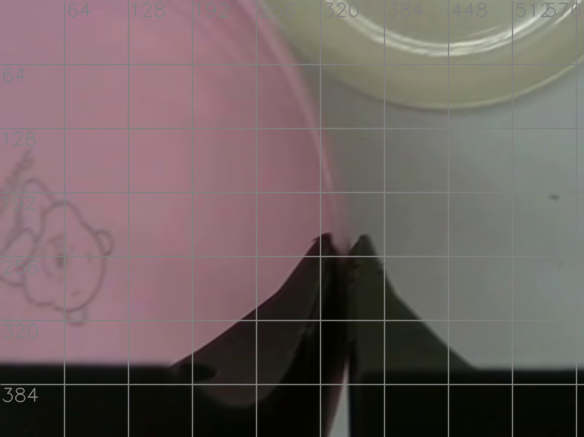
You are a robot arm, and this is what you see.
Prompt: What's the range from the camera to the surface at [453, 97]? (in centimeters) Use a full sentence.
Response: Seen from the camera, the surface at [453, 97] lies at a depth of 32.9 cm.

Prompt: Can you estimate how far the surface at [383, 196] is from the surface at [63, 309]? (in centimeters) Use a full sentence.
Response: From the surface at [63, 309] to the surface at [383, 196] it is 19.7 cm.

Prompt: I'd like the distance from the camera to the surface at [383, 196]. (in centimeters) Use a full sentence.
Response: The surface at [383, 196] appears at a camera distance of 35.5 cm.

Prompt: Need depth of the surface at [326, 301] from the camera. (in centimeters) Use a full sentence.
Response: In camera coordinates, the surface at [326, 301] has a depth of 10.4 cm.

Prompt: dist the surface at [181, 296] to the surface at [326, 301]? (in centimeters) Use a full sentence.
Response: The direct distance between the surface at [181, 296] and the surface at [326, 301] works out to 8.8 cm.

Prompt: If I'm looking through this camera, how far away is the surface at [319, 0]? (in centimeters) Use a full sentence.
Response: The camera sees the surface at [319, 0] at a depth of 32.5 cm.

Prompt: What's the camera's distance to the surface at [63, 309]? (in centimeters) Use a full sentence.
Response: From the lens, the surface at [63, 309] is about 20.0 cm away.

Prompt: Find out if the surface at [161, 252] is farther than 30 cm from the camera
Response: no

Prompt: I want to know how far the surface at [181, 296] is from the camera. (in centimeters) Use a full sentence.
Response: In camera coordinates, the surface at [181, 296] has a depth of 18.4 cm.

